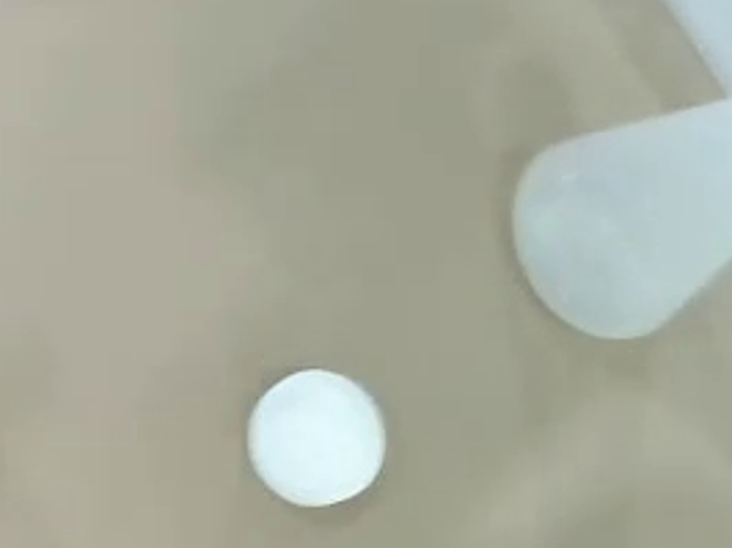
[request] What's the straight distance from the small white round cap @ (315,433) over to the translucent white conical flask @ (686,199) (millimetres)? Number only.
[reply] 187
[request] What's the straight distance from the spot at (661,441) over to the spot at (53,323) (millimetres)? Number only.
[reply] 297
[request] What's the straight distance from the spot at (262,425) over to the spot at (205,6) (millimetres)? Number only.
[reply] 189
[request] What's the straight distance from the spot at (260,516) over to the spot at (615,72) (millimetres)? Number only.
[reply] 328
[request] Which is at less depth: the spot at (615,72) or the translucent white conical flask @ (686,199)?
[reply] translucent white conical flask @ (686,199)
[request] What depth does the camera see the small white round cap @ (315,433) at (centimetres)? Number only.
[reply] 38.2
